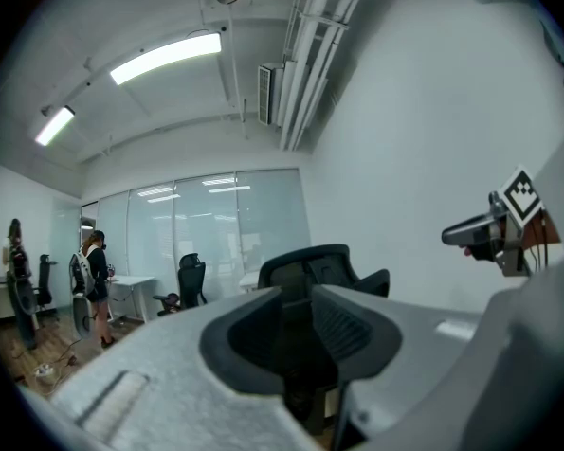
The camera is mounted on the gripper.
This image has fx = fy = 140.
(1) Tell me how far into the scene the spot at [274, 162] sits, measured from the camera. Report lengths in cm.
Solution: ~223.6 cm
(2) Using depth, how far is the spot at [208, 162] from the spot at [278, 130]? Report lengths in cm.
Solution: ~137.3 cm
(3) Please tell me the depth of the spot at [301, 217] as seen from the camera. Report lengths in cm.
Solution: ~219.4 cm
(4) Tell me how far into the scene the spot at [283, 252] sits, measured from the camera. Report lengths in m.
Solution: ~2.108 m
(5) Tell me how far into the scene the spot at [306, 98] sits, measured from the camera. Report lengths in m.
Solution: ~1.277 m
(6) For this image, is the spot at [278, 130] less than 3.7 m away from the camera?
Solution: yep
